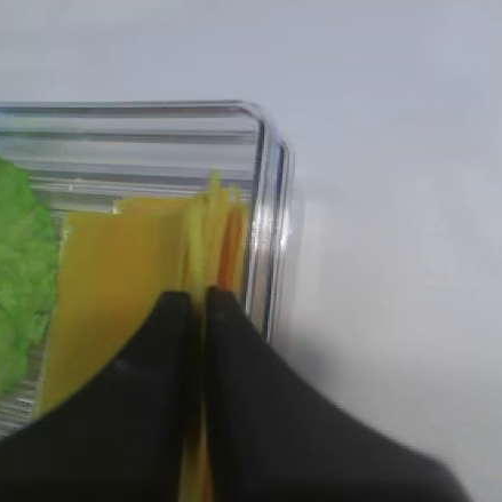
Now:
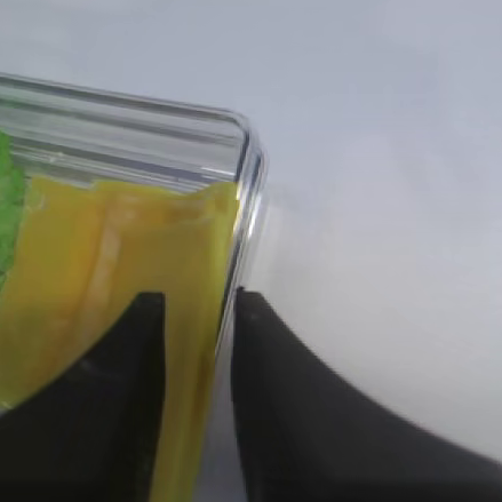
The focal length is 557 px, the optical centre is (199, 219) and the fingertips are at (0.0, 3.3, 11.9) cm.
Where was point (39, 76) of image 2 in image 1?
[45, 100]
